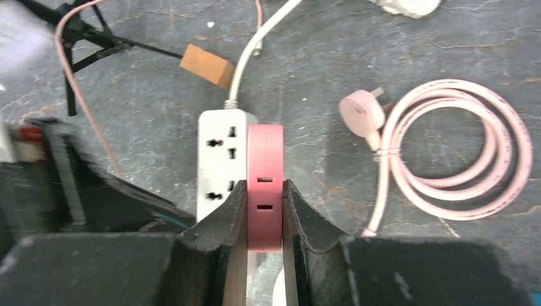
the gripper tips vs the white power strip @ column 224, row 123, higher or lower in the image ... Lower
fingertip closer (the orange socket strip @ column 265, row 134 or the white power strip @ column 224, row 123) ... The orange socket strip
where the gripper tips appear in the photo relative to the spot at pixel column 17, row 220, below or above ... Above
